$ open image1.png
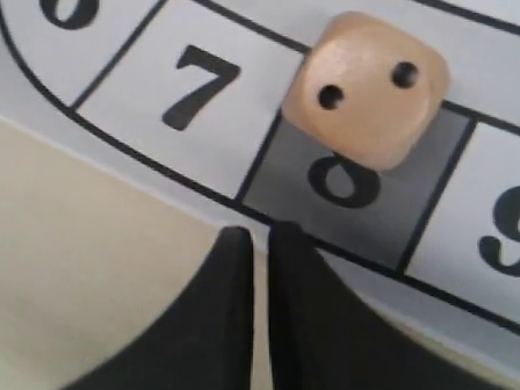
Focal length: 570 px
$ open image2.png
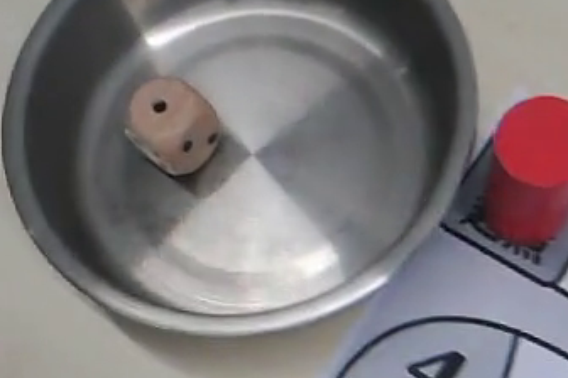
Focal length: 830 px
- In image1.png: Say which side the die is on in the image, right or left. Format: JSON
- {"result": "right"}
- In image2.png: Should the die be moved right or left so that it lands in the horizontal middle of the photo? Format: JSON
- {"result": "right"}
